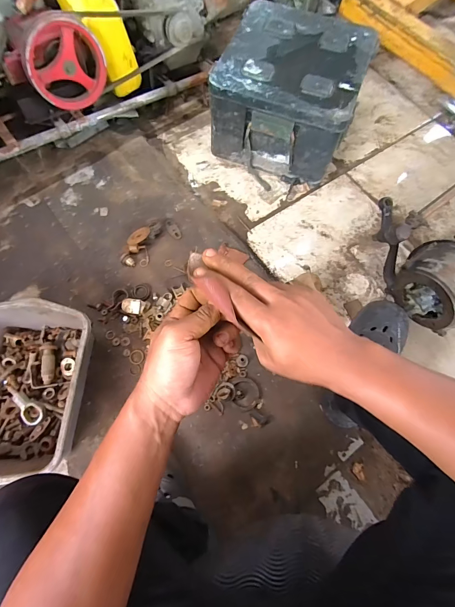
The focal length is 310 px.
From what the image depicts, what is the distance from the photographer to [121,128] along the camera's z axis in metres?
0.953

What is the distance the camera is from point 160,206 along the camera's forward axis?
88.3 centimetres

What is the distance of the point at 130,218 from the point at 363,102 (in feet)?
2.817

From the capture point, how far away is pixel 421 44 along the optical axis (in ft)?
3.004

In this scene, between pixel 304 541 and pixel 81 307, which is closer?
pixel 304 541

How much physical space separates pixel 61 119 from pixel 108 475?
2.939ft

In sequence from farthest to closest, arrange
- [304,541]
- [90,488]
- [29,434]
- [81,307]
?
[81,307]
[29,434]
[304,541]
[90,488]

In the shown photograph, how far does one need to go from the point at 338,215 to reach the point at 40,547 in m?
0.936

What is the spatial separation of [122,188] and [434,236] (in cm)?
89.2

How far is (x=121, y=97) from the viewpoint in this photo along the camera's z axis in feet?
2.851

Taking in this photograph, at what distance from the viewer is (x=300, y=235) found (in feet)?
2.893

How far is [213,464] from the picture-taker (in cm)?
66.0

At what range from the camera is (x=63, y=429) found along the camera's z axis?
579 millimetres

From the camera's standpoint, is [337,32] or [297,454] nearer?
[297,454]

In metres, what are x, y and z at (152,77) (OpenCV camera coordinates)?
(-0.219, -0.657, 0.917)

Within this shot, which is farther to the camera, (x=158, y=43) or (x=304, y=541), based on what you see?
(x=158, y=43)

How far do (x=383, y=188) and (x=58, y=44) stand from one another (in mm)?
902

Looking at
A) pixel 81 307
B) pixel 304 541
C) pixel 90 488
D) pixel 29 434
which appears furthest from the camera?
pixel 81 307

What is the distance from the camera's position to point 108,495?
24.2 centimetres

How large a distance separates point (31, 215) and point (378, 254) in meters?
0.960

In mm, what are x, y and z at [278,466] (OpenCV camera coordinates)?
(108, 347, 663)

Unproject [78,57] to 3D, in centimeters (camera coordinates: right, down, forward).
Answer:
(-35.7, -58.6, 75.0)

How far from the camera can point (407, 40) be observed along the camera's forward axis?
3.101 feet
